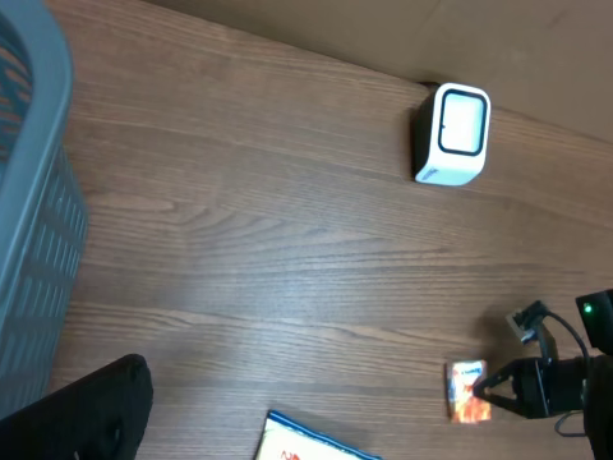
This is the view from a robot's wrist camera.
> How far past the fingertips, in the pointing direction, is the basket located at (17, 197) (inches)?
4.6 inches
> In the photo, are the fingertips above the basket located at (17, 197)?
no
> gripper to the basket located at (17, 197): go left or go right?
left
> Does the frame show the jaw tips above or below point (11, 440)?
above
